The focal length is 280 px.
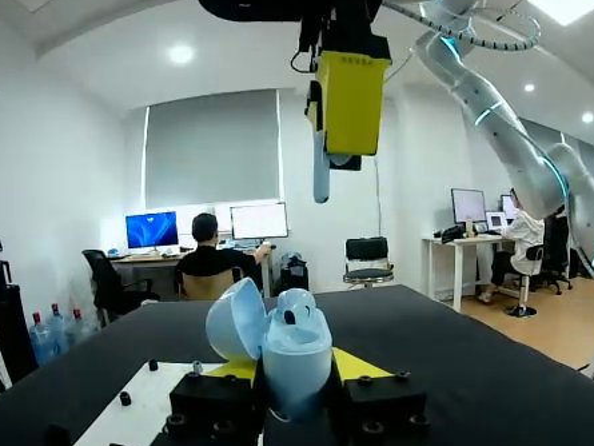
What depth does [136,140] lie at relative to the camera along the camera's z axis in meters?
2.881

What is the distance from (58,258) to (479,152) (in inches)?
175.62

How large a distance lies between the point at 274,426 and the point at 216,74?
2900 mm

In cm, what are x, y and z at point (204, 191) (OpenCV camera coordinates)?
(-97.9, -34.4, 288.1)

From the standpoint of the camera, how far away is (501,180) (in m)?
2.800

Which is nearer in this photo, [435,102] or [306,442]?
[306,442]

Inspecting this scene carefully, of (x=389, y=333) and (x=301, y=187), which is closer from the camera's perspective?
(x=389, y=333)

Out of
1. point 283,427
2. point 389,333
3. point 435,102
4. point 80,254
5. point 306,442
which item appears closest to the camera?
point 306,442

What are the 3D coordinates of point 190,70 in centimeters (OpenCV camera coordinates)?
(-101.2, -148.5, 227.7)

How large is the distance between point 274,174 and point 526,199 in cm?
259.9

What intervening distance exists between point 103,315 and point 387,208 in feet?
10.219

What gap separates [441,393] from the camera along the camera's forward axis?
20.8 centimetres

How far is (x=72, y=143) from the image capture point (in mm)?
1921

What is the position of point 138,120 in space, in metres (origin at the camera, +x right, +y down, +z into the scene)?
(-1.928, -1.285, 2.890)

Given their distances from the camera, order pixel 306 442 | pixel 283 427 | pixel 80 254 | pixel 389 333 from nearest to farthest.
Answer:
pixel 306 442 < pixel 283 427 < pixel 389 333 < pixel 80 254

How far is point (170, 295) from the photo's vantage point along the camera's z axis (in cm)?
252.6

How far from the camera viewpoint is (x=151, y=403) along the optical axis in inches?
8.13

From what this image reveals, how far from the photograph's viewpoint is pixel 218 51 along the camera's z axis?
205.2 centimetres

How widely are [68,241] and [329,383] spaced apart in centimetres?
269.2

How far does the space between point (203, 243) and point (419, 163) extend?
2.210m

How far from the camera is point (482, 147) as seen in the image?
279.5 centimetres

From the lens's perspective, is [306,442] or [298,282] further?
[298,282]

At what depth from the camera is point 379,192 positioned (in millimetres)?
2887
